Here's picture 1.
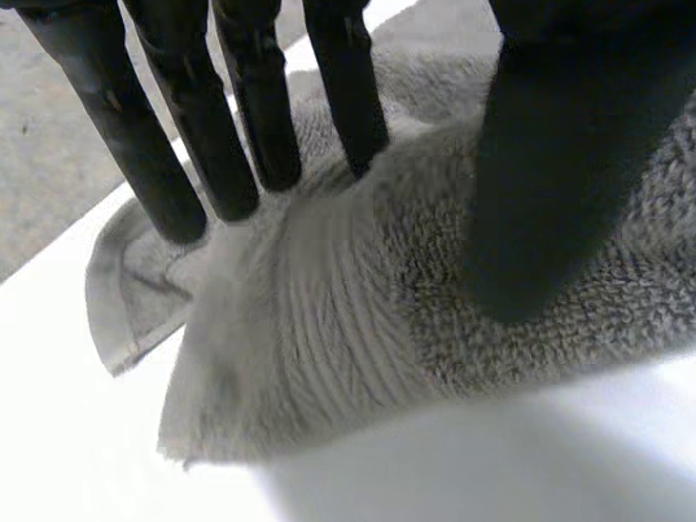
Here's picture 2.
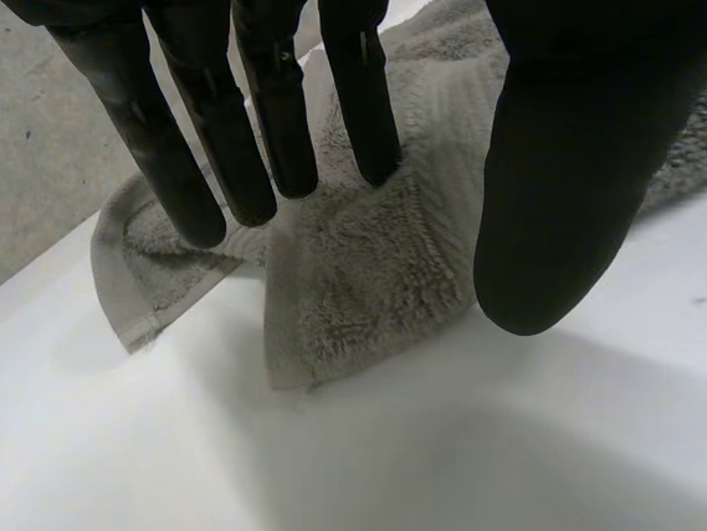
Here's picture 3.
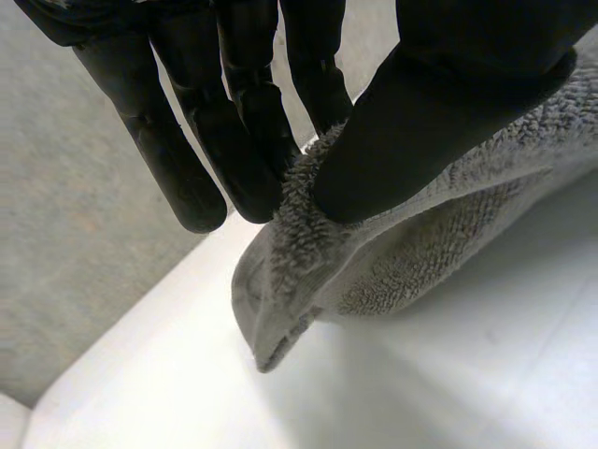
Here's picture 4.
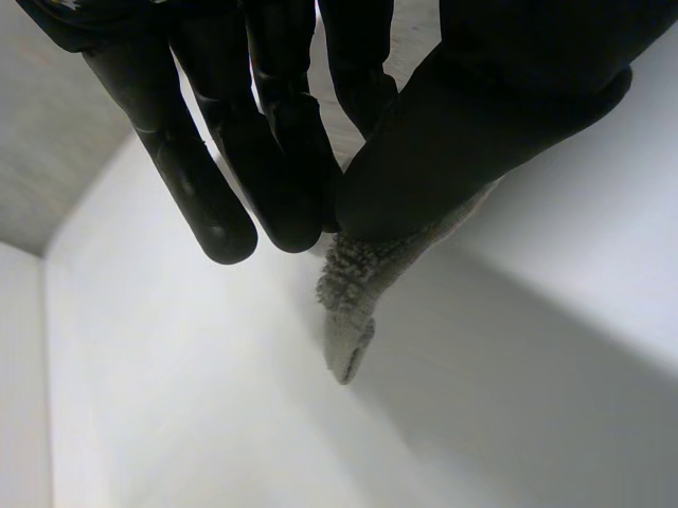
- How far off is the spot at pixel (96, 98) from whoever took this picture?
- 59.3 cm.
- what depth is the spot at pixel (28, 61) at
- 53.7 cm.
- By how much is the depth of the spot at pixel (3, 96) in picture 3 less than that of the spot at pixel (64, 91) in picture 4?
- 8.5 cm.
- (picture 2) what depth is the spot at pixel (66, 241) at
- 51.4 cm.
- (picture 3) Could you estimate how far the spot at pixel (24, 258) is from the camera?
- 52.6 cm.
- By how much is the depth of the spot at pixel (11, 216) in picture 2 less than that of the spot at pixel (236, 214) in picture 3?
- 13.9 cm.
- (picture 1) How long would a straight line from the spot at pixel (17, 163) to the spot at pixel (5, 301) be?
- 14.1 cm.
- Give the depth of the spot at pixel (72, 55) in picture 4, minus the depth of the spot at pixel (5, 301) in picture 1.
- 9.2 cm.
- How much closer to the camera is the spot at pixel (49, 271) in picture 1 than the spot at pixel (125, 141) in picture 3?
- 9.1 cm.
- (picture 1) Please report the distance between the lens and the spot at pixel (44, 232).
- 52.8 cm.
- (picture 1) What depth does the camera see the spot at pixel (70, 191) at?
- 53.2 cm.
